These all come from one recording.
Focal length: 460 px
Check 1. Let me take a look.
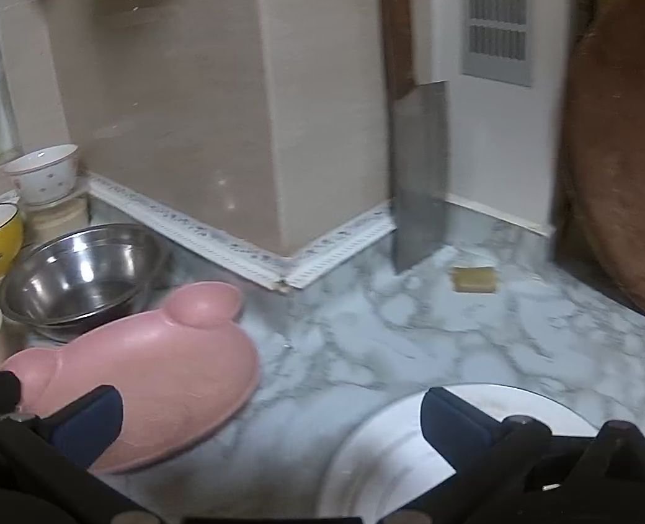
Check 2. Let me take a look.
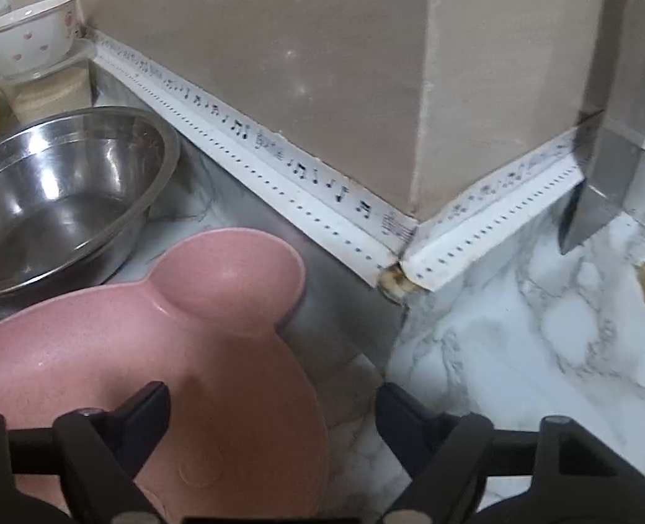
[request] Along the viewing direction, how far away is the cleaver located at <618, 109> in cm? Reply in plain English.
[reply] Looking through the camera, the cleaver located at <618, 109> is about 21.2 cm away.
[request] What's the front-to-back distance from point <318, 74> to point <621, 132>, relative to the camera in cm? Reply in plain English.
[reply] In this image, point <621, 132> is behind point <318, 74> by roughly 5.9 cm.
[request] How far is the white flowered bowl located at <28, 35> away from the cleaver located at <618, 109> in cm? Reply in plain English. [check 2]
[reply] The distance from the white flowered bowl located at <28, 35> to the cleaver located at <618, 109> is 44.2 cm.
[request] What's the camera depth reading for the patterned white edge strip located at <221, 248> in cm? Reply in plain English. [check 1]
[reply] In camera coordinates, the patterned white edge strip located at <221, 248> has a depth of 43.3 cm.
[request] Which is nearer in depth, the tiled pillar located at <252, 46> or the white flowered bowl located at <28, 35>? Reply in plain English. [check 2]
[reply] Of the tiled pillar located at <252, 46> and the white flowered bowl located at <28, 35>, the one in front from the camera's view is the tiled pillar.
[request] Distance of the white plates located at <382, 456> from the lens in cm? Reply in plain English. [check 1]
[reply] Along the camera's viewing axis, the white plates located at <382, 456> is 27.2 cm out.
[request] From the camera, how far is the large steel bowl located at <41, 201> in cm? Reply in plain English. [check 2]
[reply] Relative to the camera, the large steel bowl located at <41, 201> sits at a depth of 29.6 cm.
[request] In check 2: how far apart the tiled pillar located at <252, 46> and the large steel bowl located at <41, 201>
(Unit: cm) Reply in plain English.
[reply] The real-world distance between the tiled pillar located at <252, 46> and the large steel bowl located at <41, 201> is approximately 21.0 cm.
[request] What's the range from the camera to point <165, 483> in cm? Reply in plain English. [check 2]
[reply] The camera is separated from point <165, 483> by 16.1 cm.
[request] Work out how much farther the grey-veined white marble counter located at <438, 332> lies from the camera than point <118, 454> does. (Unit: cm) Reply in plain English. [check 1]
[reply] The front-to-back separation from point <118, 454> back to the grey-veined white marble counter located at <438, 332> is 12.1 cm.
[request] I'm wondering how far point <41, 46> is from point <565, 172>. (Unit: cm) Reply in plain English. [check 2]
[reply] Between point <565, 172> and point <41, 46>, the distance is 41.7 cm.
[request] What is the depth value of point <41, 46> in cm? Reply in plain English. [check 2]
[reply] From where the picture was taken, point <41, 46> is about 32.4 cm away.
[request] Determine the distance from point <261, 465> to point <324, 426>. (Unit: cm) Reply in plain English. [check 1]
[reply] The direct distance between point <261, 465> and point <324, 426> works out to 5.5 cm.
